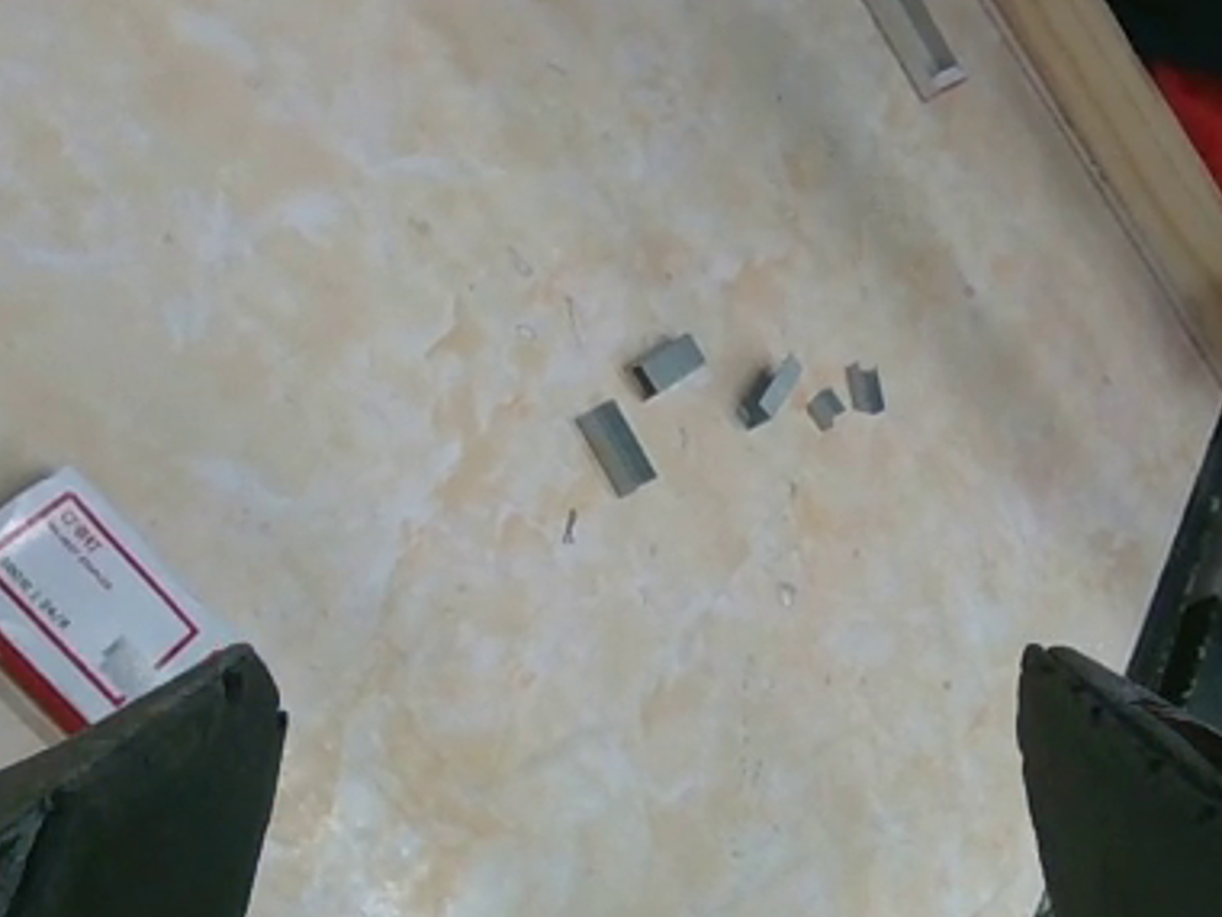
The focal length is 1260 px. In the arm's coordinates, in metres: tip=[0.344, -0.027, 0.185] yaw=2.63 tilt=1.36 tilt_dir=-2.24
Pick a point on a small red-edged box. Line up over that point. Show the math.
Small red-edged box: pixel (53, 583)
Where the gripper would land: (200, 883)
Offset right in the picture: about -0.046 m
Offset up in the picture: about 0.056 m
Picture right, in the arm's axes = (cos(yaw), sin(yaw)) = (cos(2.63), sin(2.63)) = (-0.872, 0.490)
Picture up, in the arm's axes = (-sin(yaw), cos(yaw)) = (-0.490, -0.872)
Move = offset right * picture right + offset up * picture up = -0.046 * (-0.872, 0.490) + 0.056 * (-0.490, -0.872) = (0.013, -0.071) m
Target = tip + move = (0.344, -0.027) + (0.013, -0.071) = (0.357, -0.098) m
Length of the move = sqrt(0.013^2 + (-0.071)^2) = 0.072 m
Lined up before moving (within 0.02 m)? 0.072 >= 0.02, so no
